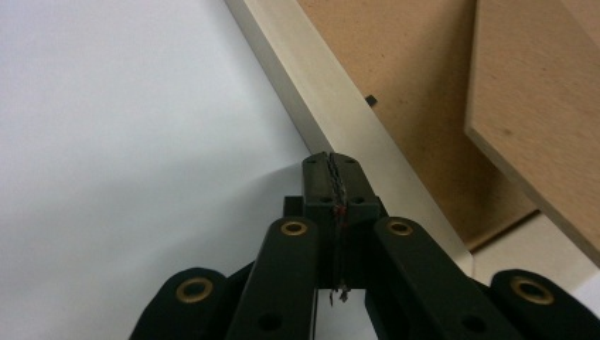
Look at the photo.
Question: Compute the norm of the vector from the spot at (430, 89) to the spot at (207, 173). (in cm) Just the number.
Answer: 12.3

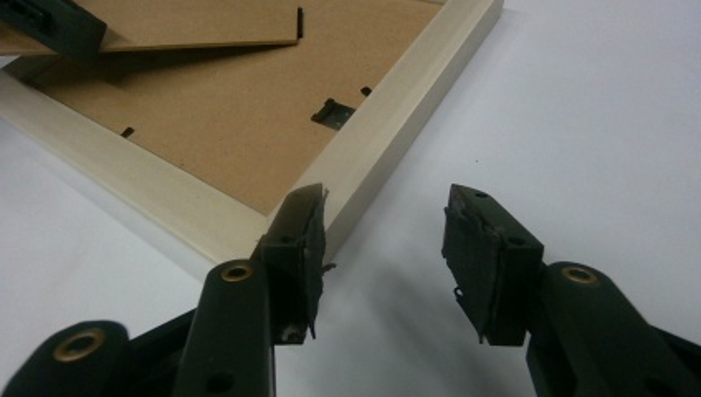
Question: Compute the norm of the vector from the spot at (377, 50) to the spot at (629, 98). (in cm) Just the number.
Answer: 11.8

